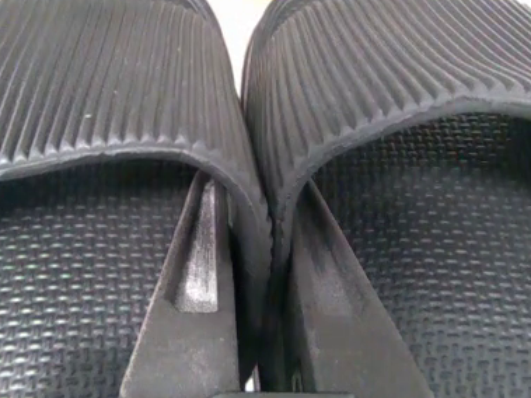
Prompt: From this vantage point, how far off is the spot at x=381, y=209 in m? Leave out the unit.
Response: 0.165

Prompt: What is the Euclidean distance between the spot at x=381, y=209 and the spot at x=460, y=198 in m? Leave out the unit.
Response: 0.030

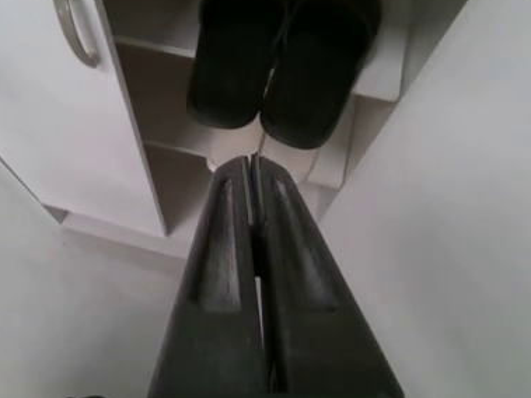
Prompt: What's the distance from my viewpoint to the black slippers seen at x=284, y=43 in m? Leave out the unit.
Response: 0.464

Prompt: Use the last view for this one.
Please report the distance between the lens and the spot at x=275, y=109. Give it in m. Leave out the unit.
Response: 0.449

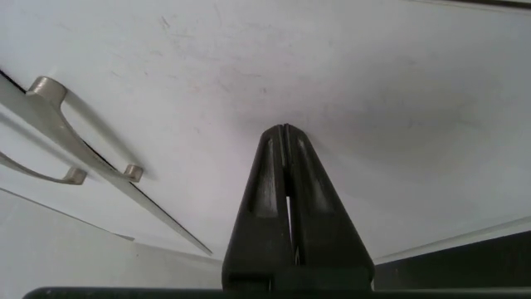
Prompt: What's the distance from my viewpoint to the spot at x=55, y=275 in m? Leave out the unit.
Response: 0.710

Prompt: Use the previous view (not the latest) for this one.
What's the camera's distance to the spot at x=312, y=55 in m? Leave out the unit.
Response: 0.459

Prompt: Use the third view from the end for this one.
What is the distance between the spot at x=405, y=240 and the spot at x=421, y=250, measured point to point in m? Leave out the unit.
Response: 0.007

